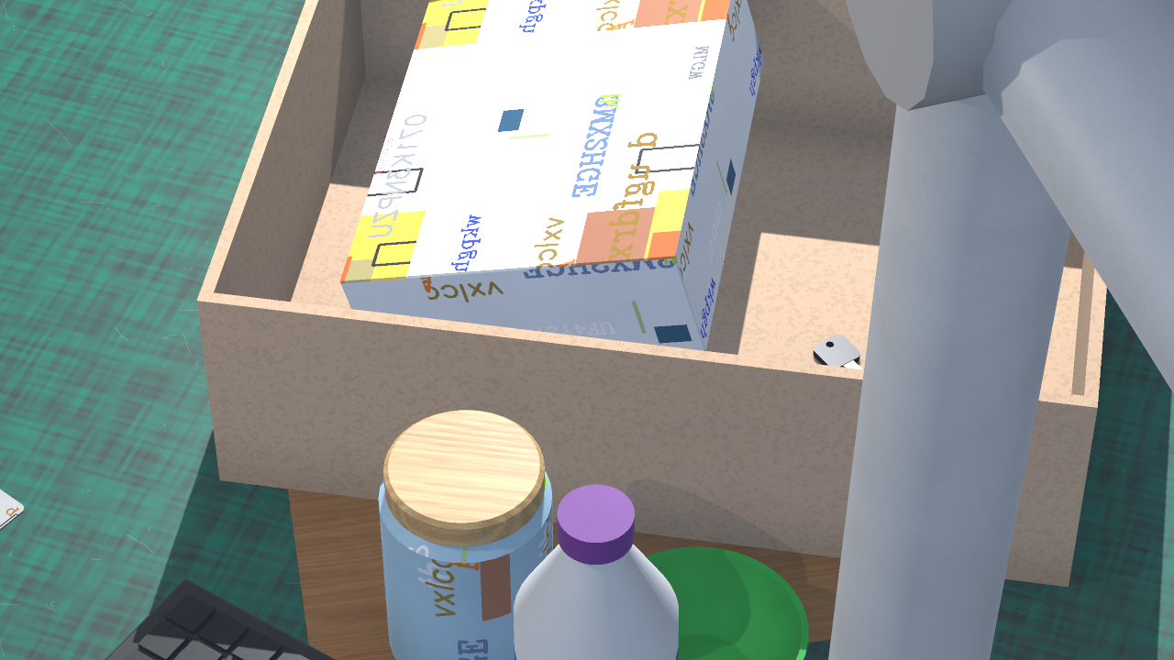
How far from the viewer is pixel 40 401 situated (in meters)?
1.532

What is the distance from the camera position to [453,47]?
158.2cm

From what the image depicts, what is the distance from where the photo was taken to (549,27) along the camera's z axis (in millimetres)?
1573

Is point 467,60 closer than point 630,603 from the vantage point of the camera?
No

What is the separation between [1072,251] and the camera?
62.93 inches

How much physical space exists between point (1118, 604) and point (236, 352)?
417 mm

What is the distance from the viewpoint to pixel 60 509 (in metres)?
1.482

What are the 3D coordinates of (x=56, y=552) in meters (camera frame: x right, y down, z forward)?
(-0.246, 0.103, 1.464)

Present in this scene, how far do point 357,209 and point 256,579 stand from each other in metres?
0.248

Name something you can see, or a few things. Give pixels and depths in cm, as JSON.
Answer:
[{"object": "box", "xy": [562, 168], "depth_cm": 149.0}]

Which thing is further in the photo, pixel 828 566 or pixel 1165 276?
pixel 828 566

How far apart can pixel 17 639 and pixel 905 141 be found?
73.5 centimetres

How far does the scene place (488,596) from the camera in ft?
4.426

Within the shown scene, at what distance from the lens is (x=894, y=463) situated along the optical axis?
884 mm

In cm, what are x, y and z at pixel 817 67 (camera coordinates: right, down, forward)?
(12.0, -13.6, 163.8)

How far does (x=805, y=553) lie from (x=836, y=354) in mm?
124

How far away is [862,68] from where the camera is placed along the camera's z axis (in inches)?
64.31

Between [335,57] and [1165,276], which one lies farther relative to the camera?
[335,57]
